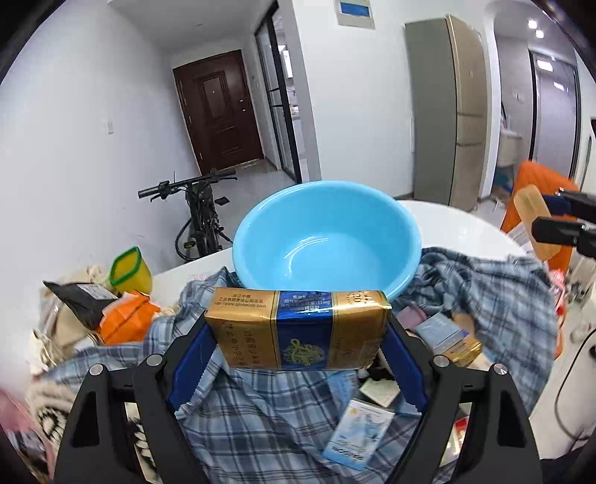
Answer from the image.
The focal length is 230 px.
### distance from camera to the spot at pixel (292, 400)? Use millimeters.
Somewhere near 276 mm.

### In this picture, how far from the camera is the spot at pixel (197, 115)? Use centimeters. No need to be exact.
Looks like 321 cm.

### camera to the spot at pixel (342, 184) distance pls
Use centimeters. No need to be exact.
About 45 cm.

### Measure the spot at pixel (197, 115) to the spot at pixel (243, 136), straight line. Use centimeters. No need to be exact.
I'd say 96 cm.

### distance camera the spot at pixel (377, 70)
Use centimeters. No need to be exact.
That's 127 cm.

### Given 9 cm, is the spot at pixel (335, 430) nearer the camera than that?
No.

